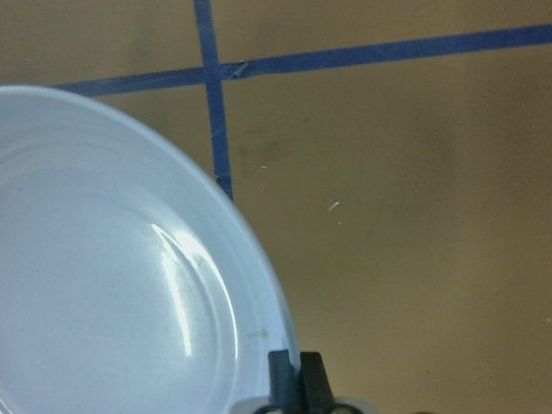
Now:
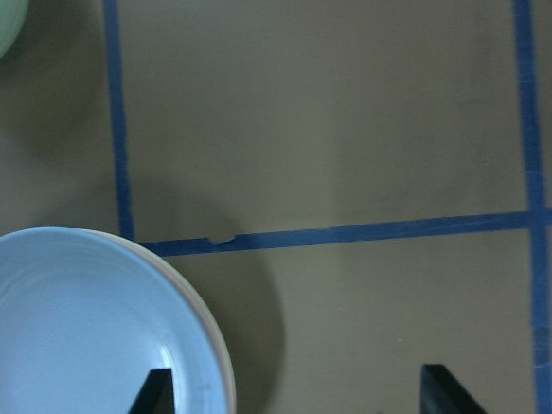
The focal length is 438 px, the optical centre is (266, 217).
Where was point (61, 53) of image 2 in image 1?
out of view
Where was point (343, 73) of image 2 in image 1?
out of view
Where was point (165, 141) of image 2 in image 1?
out of view
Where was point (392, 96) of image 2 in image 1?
out of view
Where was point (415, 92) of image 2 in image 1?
out of view
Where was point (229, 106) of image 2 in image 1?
out of view
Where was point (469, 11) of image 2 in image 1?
out of view
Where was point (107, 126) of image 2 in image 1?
out of view
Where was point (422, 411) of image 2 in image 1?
on the gripper
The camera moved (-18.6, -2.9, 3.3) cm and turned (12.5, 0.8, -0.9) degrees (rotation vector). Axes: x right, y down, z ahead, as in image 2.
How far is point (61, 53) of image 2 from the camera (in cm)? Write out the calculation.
In image 1: out of view, so can't triangulate
Depth by eye ≈ 28.3 cm
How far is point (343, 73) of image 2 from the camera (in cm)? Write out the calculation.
In image 1: out of view, so can't triangulate
Depth by eye ≈ 25.7 cm
